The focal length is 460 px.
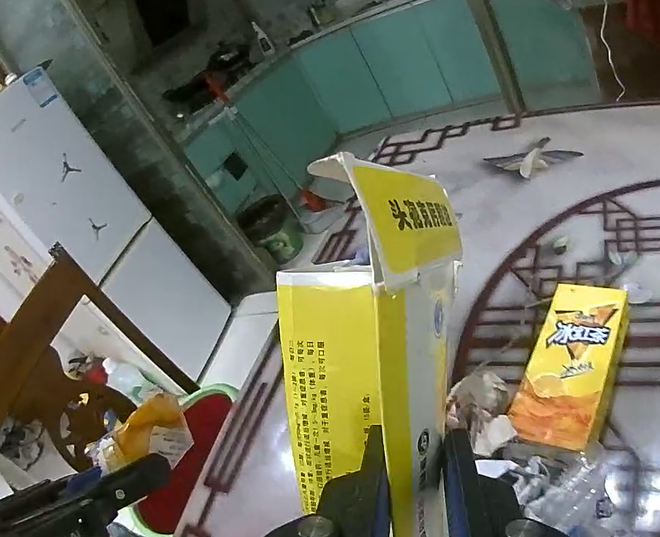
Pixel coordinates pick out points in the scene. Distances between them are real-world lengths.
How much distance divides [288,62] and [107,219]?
157.2cm

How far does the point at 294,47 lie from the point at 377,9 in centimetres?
56.8

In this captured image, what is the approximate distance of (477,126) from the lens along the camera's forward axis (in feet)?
2.112

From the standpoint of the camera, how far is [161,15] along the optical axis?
2276 millimetres

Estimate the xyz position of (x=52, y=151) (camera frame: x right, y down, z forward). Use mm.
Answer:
(-1046, -455, 1439)

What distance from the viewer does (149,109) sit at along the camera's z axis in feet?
5.244

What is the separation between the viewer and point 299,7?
2922 millimetres

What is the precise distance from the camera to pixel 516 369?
322 mm

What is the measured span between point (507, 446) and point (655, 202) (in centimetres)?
30.3

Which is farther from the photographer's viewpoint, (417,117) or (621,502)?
(417,117)

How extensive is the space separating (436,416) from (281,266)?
209.2 centimetres

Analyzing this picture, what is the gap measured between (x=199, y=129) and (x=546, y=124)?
5.738ft

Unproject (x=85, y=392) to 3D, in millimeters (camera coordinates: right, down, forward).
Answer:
(-427, 192, 682)

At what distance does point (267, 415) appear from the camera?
426 millimetres

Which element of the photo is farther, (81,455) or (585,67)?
(585,67)

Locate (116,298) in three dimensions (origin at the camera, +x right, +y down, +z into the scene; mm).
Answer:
(-834, 91, 1635)

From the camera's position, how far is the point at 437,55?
2366 millimetres

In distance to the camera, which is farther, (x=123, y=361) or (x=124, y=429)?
(x=123, y=361)

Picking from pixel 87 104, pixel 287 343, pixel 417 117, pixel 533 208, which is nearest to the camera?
pixel 287 343

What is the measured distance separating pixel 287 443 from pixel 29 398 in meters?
0.520

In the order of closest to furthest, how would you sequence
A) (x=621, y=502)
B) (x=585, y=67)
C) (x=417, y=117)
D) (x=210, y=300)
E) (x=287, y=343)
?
1. (x=287, y=343)
2. (x=621, y=502)
3. (x=585, y=67)
4. (x=210, y=300)
5. (x=417, y=117)

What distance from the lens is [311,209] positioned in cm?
229.3

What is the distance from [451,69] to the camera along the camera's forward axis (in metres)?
2.396
